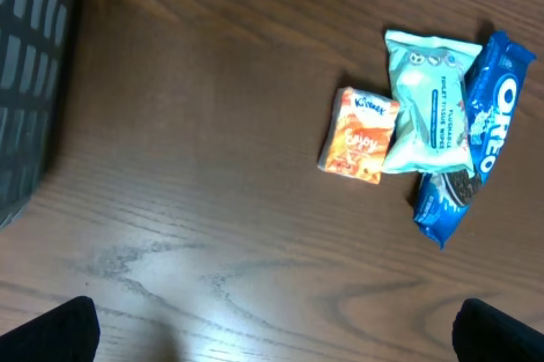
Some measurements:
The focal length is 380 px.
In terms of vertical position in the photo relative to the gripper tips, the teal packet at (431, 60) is further up.
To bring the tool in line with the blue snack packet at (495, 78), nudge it right.
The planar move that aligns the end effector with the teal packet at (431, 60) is 13.0 centimetres to the right and 3.0 centimetres up.
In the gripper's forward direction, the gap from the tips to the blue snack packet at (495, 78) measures 26.3 centimetres.
